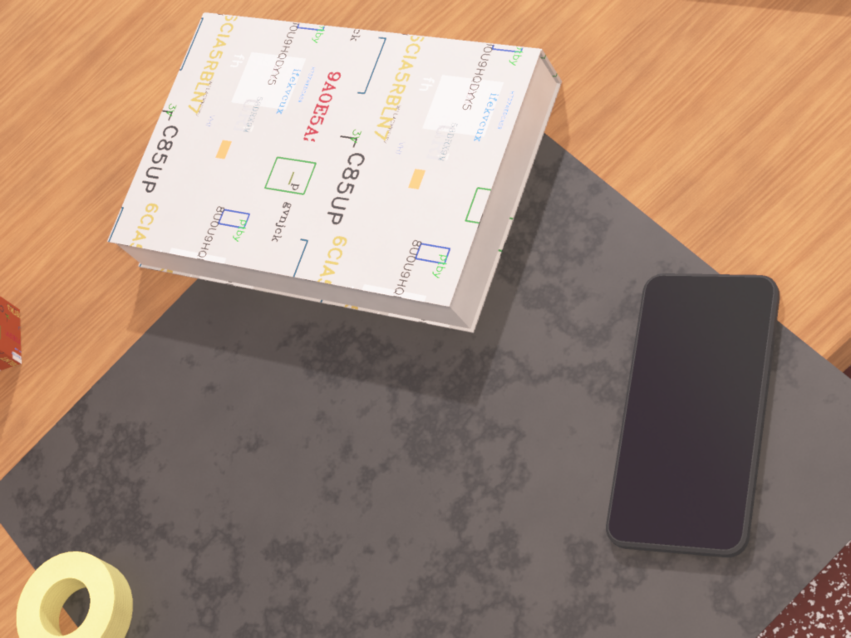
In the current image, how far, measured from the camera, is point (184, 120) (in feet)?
3.353

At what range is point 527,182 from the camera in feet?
3.138

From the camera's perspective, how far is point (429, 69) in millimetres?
968

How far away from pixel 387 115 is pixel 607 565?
281mm

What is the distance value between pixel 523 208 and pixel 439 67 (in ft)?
0.301

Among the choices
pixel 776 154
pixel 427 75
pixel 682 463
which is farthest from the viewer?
pixel 427 75

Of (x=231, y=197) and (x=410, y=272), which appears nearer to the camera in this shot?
(x=410, y=272)

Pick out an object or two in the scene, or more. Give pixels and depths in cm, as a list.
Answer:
- book (341, 165): 96.5 cm
- phone (694, 414): 85.6 cm

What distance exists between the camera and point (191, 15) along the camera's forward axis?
1.103 m

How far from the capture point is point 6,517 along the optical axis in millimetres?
1002

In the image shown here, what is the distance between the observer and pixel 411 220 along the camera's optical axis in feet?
3.058

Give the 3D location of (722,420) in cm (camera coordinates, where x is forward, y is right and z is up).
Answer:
(84.9, 14.4, -4.9)

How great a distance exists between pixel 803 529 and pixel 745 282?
0.130m

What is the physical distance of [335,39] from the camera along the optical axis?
1002 millimetres

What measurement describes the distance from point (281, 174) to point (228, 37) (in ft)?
0.356

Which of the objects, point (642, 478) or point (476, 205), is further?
point (476, 205)

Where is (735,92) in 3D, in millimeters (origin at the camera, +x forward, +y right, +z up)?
(929, 165, 120)

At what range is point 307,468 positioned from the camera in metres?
0.938
